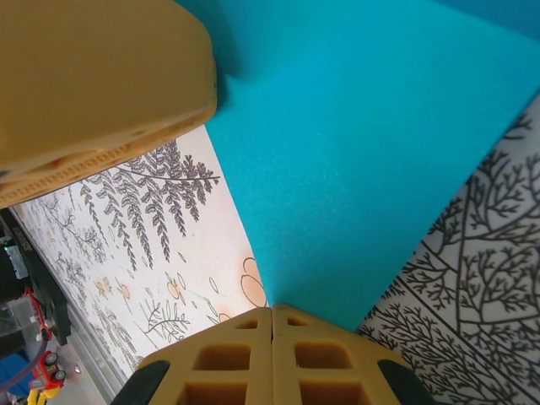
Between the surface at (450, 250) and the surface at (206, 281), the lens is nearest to the surface at (450, 250).
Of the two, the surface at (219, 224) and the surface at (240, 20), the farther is the surface at (219, 224).
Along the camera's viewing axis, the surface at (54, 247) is 27 centimetres out.
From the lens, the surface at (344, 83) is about 6 centimetres away.
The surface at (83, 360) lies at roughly 30 centimetres from the camera.
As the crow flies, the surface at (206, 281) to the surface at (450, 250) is 8 centimetres.
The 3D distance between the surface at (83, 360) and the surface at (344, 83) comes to 35 centimetres.
